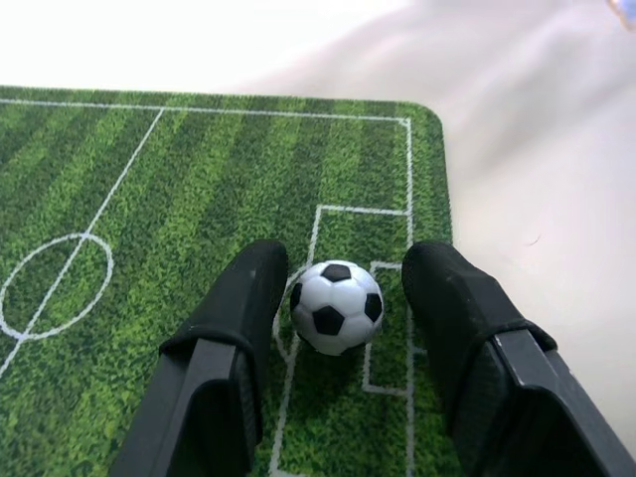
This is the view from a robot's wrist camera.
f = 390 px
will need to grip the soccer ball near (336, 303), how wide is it 2.3 cm.
